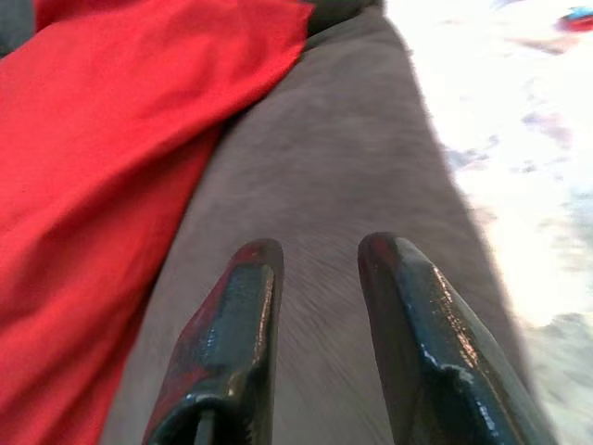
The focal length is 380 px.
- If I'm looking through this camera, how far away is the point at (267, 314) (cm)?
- Looks like 6.4 cm.
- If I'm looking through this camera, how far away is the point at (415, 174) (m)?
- I'd estimate 0.280 m.
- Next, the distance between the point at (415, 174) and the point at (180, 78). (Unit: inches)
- Straight line: 10.8 in.
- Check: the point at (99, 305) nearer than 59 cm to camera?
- yep
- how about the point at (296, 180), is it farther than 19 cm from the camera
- yep
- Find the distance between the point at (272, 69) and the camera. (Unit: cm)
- It's 43.7 cm away.
